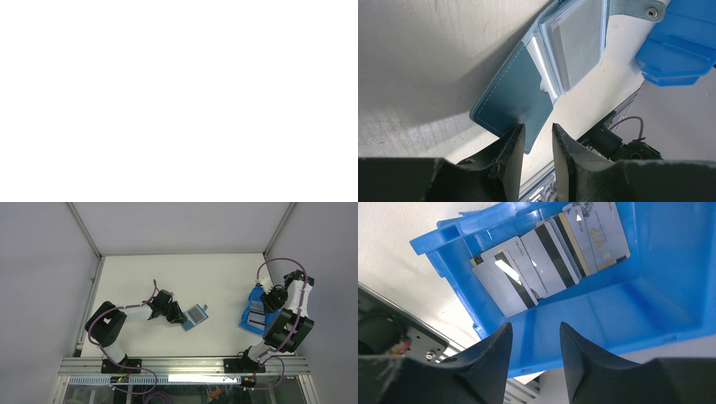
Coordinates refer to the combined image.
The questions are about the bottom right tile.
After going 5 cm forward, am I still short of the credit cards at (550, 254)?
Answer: yes
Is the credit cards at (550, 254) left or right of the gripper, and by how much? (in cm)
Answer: right: 1.9 cm
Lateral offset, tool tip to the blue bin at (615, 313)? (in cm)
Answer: right: 9.3 cm
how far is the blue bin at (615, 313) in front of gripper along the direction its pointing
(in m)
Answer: ~0.039 m
